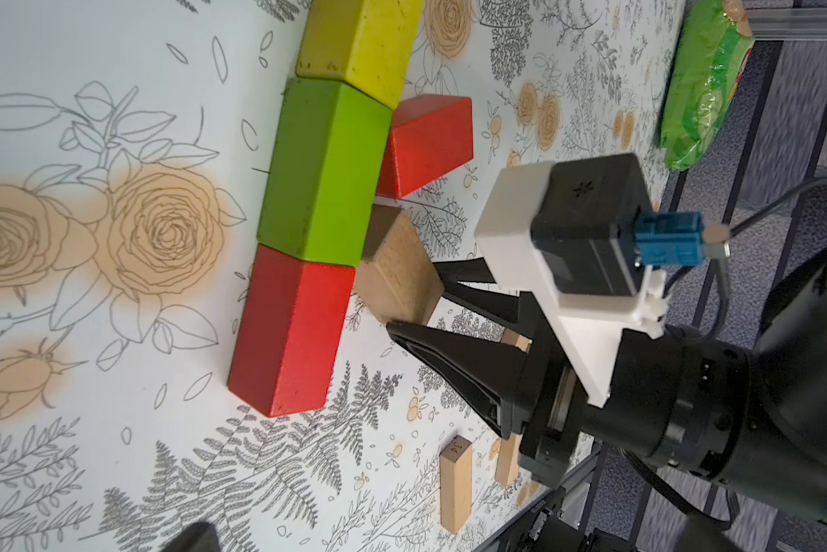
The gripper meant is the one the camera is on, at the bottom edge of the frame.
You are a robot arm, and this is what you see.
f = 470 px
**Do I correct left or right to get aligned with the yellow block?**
Left.

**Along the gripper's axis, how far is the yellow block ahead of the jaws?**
12.4 cm.

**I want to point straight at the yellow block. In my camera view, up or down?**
Up.

